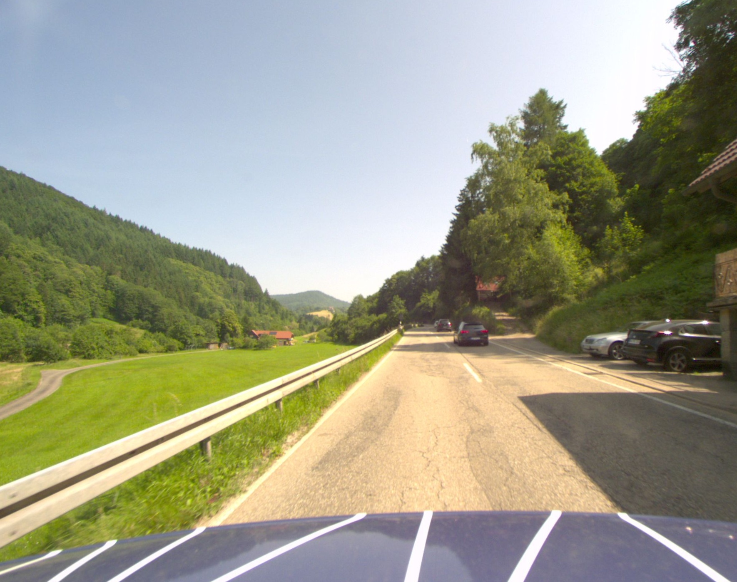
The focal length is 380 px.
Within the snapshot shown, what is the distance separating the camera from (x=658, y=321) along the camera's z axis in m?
13.9

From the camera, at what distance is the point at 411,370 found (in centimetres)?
1265

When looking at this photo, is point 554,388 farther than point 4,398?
No

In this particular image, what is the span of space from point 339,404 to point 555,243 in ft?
95.1

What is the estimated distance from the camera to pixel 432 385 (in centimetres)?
976

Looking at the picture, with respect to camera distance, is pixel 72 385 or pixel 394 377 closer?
pixel 394 377

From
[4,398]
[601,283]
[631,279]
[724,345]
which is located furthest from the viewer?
[4,398]

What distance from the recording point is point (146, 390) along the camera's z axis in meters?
61.5

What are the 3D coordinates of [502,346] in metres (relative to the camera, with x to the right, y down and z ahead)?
(8.68, 3.49, 22.69)

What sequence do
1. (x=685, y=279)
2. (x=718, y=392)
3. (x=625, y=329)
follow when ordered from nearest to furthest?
(x=718, y=392), (x=625, y=329), (x=685, y=279)

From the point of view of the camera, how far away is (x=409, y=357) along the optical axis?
56.1ft

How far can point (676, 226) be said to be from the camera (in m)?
29.1

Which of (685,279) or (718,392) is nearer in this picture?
(718,392)

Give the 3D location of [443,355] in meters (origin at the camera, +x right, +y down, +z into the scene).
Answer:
(3.82, 3.14, 17.86)

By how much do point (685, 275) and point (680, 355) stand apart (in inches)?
486

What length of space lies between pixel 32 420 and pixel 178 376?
30.9 m

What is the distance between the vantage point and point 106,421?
42322mm

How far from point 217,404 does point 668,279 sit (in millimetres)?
44397

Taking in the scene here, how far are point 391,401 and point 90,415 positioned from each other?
4987cm

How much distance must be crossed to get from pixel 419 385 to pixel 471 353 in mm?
9815

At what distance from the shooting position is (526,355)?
54.9 ft

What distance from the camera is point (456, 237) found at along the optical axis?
211 feet

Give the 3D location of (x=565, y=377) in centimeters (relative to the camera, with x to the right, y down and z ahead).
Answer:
(589, 252, 1022)
